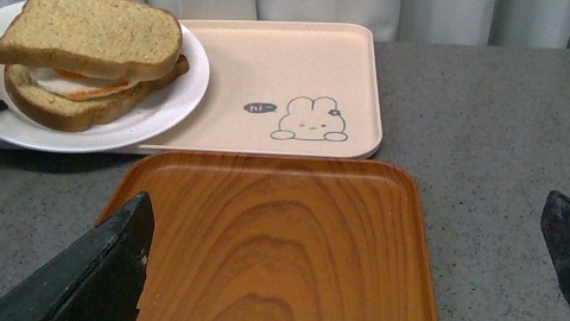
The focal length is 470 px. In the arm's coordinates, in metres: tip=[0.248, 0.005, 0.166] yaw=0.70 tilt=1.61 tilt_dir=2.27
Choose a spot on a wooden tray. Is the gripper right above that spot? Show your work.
Wooden tray: at (290, 260)
Going straight down, the gripper lands: below the image
Offset right in the image ≈ -0.020 m
Offset up in the image ≈ 0.152 m
Image right, in the arm's axes = (cos(yaw), sin(yaw)) = (cos(0.70), sin(0.70)) = (0.765, 0.644)
Image up, in the arm's axes = (-sin(yaw), cos(yaw)) = (-0.644, 0.765)
Move = offset right × image right + offset up × image up = -0.020 × (0.765, 0.644) + 0.152 × (-0.644, 0.765) = (-0.113, 0.103) m
New position = tip + move = (0.248, 0.005) + (-0.113, 0.103) = (0.135, 0.108) m
Length of the move = √((-0.113)² + 0.103²) = 0.153 m
Lined up (within 0.02 m)? 0.153 ≥ 0.02, so no
